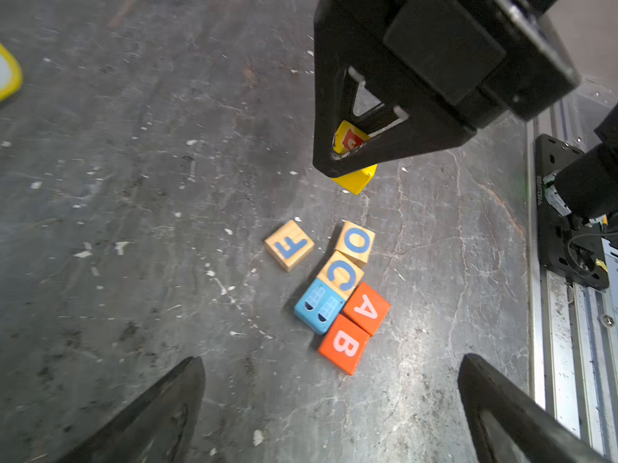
Prompt: Subtracting the camera distance of the plain wooden block located at <354, 245> from that of the yellow block located at <349, 136>, is the result positive or negative?
Options: negative | positive
Response: negative

Prompt: If an editor dragged the two together until they overlapped, respecting occlusion by depth, which of the plain wooden block located at <354, 245> or the yellow block located at <349, 136> would get covered?
Options: the yellow block | the plain wooden block
Response: the plain wooden block

